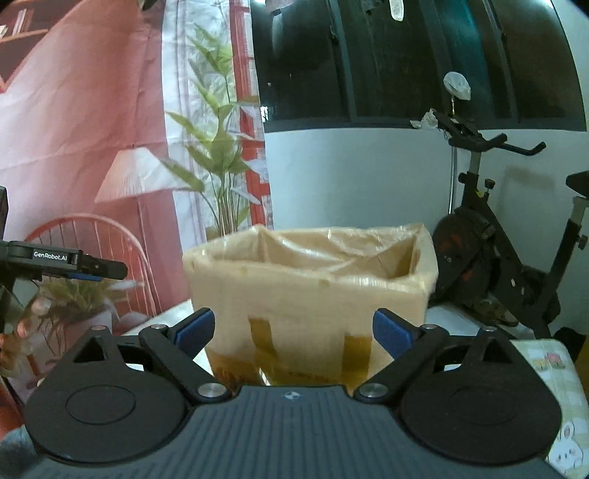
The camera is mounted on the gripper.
- Quick one: point column 425, row 380 nearer the lens than point column 335, row 94?
= yes
- Quick one: point column 501, row 103 nearer the lens than point column 291, row 350?
= no
- Quick one: point column 109, row 199 nearer the lens than point column 494, row 193?
= yes
- Find the depth of point column 304, row 129. In metres, please. Round it.
= 1.22
